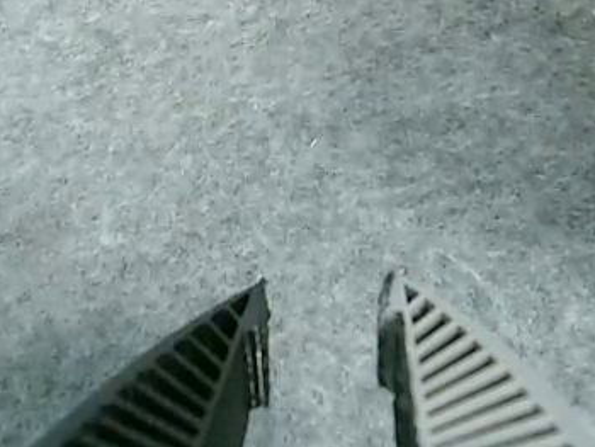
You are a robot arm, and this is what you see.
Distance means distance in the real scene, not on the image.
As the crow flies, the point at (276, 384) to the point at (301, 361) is 0.3 inches.
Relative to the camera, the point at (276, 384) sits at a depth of 7.5 inches.
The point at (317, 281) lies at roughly 7.9 inches from the camera.
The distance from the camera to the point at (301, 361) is 7.5 inches.
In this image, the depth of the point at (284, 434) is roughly 7.2 inches.
